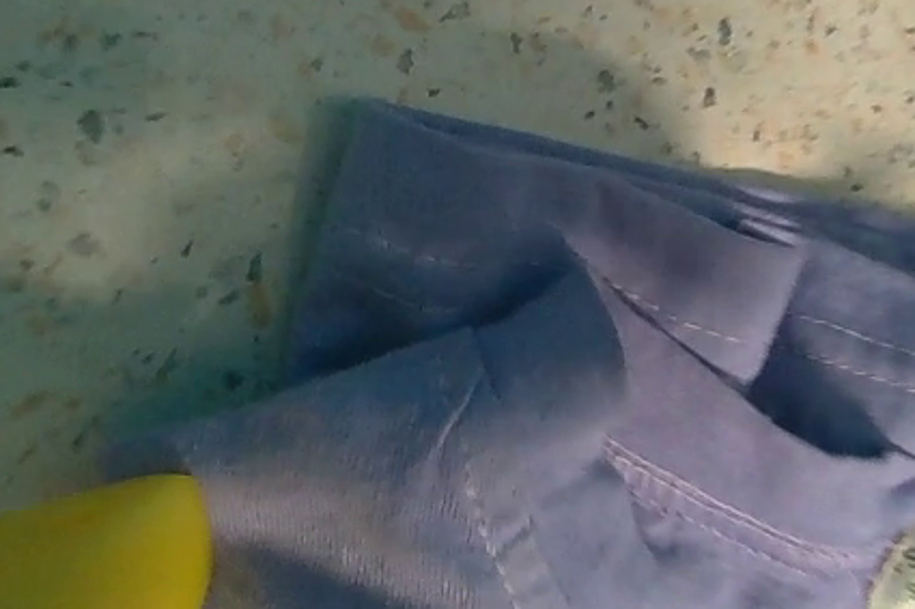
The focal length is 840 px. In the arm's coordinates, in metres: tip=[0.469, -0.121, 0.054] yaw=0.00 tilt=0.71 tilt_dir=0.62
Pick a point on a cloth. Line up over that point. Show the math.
Cloth: at (552, 519)
Spot straight below the gripper: (510, 487)
Error right in the picture ≈ 0.006 m
Error up in the picture ≈ -0.005 m
Picture right, in the arm's axes = (cos(yaw), sin(yaw)) = (cos(0.00), sin(0.00)) = (1.000, 0.000)
Picture up, in the arm's axes = (-sin(yaw), cos(yaw)) = (0.000, 1.000)
Move = error right × picture right + error up × picture up = 0.006 × (1.000, 0.000) + (-0.005) × (0.000, 1.000) = (0.006, -0.005) m
Goal = tip + move = (0.469, -0.121) + (0.006, -0.005) = (0.475, -0.126) m
Length of the move = √(0.006² + (-0.005)²) = 0.008 m
Lined up already (within 0.02 m)? 0.008 < 0.02, so yes
